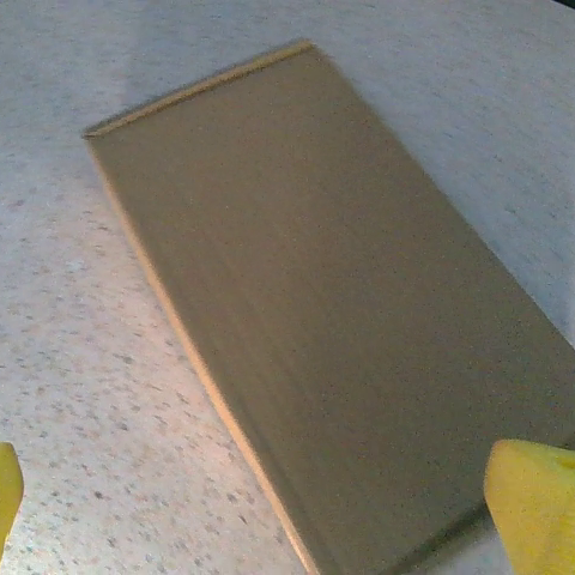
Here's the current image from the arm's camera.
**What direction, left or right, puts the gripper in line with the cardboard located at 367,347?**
Right, I think.

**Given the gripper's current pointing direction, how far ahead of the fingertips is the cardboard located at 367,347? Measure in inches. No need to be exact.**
5 inches ahead.

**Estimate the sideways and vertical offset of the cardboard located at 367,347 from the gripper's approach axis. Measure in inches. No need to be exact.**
It's 2 inches right and 2 inches down.

